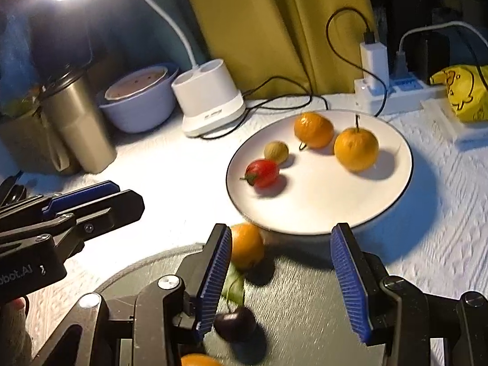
Prompt: To touch the green leaf, would the camera have to travel farther than the white desk lamp is from it?
Response: no

Prompt: In a depth image where larger numbers mean farther from the camera, which would have the smaller value, the red tomato at (x=261, y=172) or the dark cherry at (x=236, y=323)?
Response: the dark cherry

Prompt: Which direction, right or left, would you tug the yellow bag at (x=478, y=104) to get it farther from the middle of the image?
Response: right

